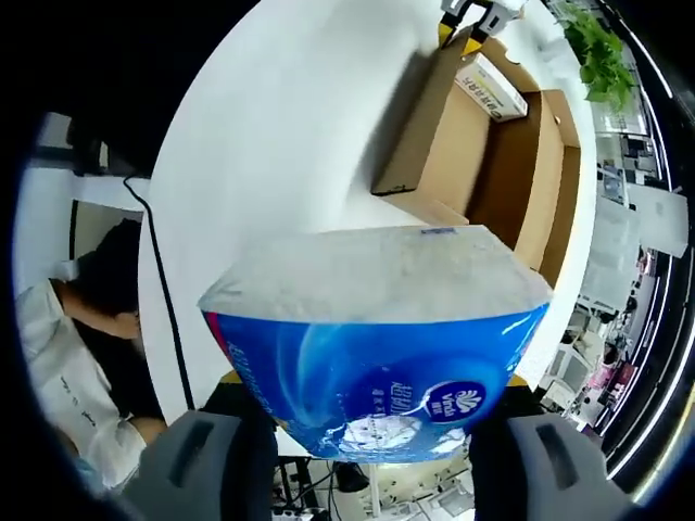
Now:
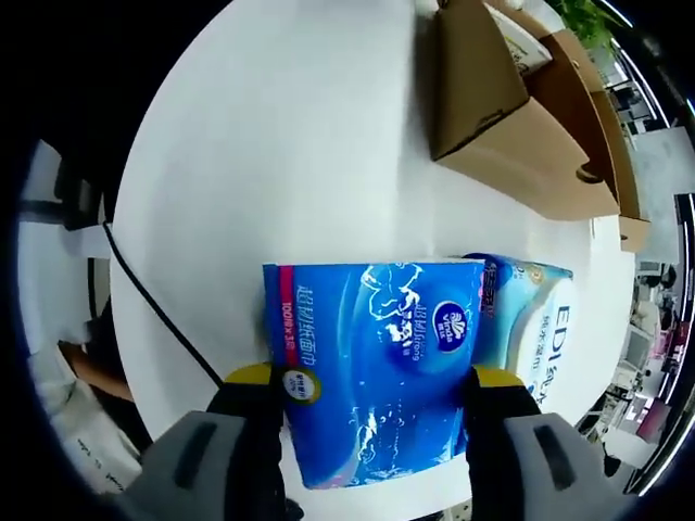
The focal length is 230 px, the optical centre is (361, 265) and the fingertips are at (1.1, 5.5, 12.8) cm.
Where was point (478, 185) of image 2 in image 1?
[411, 217]
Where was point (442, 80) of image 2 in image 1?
[404, 126]
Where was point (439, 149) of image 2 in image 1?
[376, 186]
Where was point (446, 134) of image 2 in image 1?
[383, 177]
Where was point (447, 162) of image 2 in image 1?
[382, 198]
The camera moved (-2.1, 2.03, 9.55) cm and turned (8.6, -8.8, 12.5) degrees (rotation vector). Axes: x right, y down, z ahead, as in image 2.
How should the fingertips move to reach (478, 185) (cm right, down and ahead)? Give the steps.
Match in image 1: (411, 217)
Lens distortion: too large to triangulate
Depth by eye ≈ 16.0 cm
Right of the camera ≈ 9.4 cm
Down from the camera ≈ -6.5 cm
Offset = (right, down, depth) - fingertips = (9.4, -6.5, 16.0) - (1.1, 5.5, 12.8) = (8.3, -12.0, 3.2) cm
Would the fingertips close on that exact spot? no
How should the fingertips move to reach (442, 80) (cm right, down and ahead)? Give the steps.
Match in image 1: (404, 126)
Lens distortion: too large to triangulate
Depth by eye ≈ 14.3 cm
Right of the camera ≈ 7.1 cm
Down from the camera ≈ -16.2 cm
Offset = (right, down, depth) - fingertips = (7.1, -16.2, 14.3) - (1.1, 5.5, 12.8) = (6.0, -21.7, 1.5) cm
Would the fingertips close on that exact spot? no
